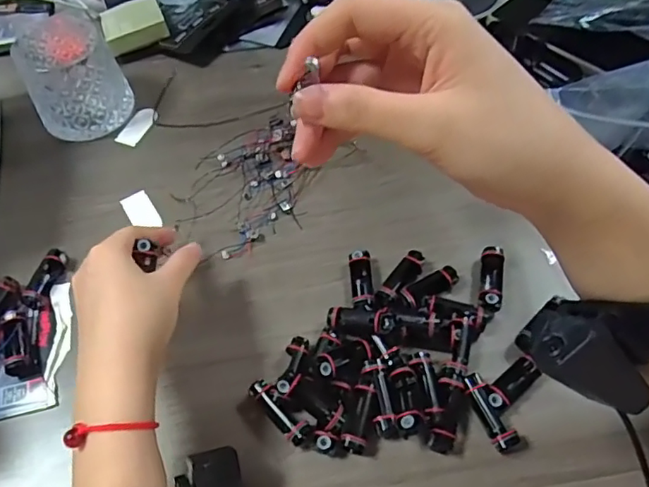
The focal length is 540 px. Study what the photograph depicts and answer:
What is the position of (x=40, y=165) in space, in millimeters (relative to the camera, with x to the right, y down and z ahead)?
(-269, -74, 503)

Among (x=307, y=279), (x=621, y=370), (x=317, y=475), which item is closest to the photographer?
(x=621, y=370)

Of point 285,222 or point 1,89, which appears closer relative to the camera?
point 285,222

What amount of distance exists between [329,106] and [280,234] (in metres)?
0.242

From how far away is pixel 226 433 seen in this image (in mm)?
361

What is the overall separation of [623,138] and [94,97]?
43.2 centimetres

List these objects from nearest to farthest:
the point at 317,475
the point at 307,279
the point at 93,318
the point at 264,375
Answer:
the point at 93,318 → the point at 317,475 → the point at 264,375 → the point at 307,279

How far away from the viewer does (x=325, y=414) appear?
0.352 metres

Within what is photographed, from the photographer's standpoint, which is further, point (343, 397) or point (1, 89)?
point (1, 89)

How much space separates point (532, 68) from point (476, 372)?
0.321m

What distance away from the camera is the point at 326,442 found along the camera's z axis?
13.47 inches

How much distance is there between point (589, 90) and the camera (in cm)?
40.8

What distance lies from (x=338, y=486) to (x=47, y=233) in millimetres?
324

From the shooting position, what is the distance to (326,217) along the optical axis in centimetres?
45.3

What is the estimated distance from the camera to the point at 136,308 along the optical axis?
12.04 inches

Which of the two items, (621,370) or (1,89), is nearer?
(621,370)

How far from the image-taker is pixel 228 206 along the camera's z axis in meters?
0.459

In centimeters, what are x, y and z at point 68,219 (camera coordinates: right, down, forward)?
(-22.8, -2.2, 47.3)

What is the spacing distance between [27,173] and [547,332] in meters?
0.464

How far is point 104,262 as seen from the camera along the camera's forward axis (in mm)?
323

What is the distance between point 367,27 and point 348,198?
250mm

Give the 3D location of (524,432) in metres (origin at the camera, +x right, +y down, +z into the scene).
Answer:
(0.132, 0.125, 0.361)

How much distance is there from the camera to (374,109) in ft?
0.687
